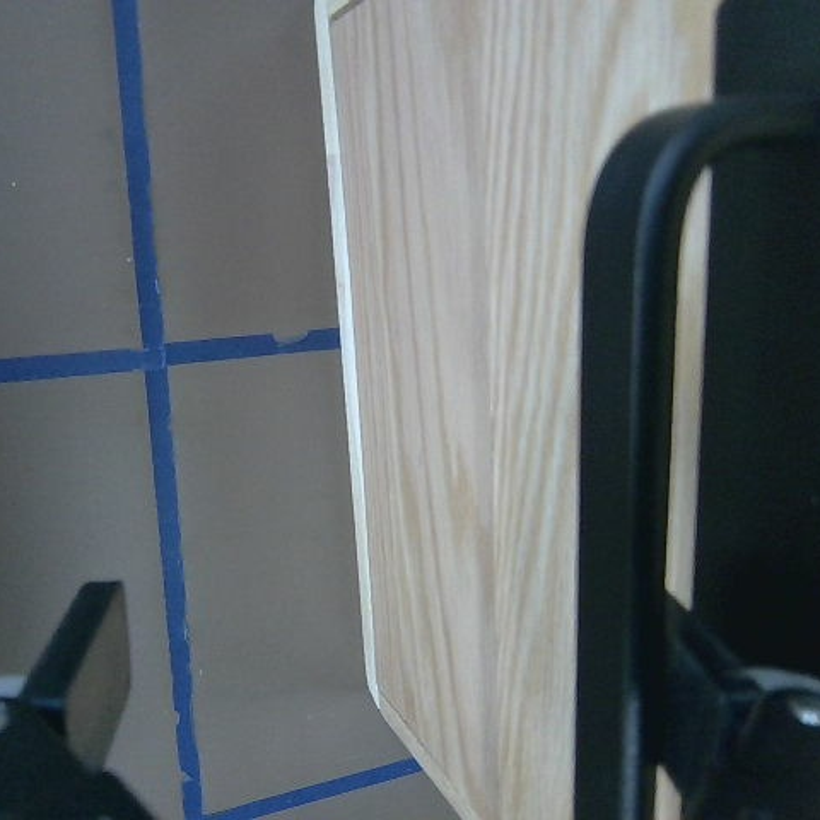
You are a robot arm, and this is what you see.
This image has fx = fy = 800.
Q1. Is the handle near column 619, row 479 left or right of the gripper, and by how much?
A1. 33 mm right

Q2. please estimate depth for the handle near column 619, row 479
A2. 113 mm

